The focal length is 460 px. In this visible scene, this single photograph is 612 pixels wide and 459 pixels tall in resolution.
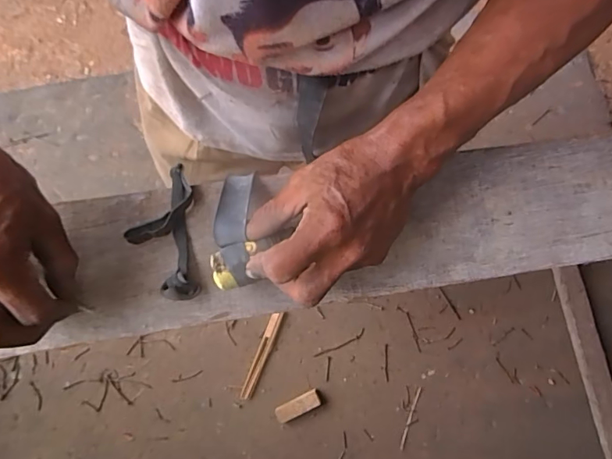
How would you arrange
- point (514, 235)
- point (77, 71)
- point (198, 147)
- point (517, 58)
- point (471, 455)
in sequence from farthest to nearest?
point (77, 71)
point (471, 455)
point (198, 147)
point (514, 235)
point (517, 58)

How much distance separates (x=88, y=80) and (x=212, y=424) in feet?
3.224

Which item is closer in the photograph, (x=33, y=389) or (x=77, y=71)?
(x=33, y=389)

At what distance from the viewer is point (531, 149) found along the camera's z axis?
0.391 m

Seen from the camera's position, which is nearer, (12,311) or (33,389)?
(12,311)

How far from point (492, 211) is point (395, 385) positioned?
84.1cm

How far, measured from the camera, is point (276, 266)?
0.965 feet

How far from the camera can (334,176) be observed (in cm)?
31.3

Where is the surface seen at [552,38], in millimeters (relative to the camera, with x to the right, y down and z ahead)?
(170, -132, 302)

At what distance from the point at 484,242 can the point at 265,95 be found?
228 mm

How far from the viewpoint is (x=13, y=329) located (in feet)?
1.051

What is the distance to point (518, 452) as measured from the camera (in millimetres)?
1053

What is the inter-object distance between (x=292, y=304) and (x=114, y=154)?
3.558 ft

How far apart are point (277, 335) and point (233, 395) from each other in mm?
175

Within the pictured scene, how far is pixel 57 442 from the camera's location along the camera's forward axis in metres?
1.118

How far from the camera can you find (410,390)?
1107mm

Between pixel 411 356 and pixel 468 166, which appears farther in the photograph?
pixel 411 356

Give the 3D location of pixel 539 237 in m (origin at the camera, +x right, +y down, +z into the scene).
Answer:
(0.203, 0.007, 0.378)

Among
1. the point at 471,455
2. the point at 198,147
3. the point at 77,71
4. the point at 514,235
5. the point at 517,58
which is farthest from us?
the point at 77,71

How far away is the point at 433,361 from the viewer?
1119 mm

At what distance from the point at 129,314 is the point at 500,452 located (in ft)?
3.394

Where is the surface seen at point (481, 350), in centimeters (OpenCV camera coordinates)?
(45.0, 30.9, 112.1)

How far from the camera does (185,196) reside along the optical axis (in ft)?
1.255
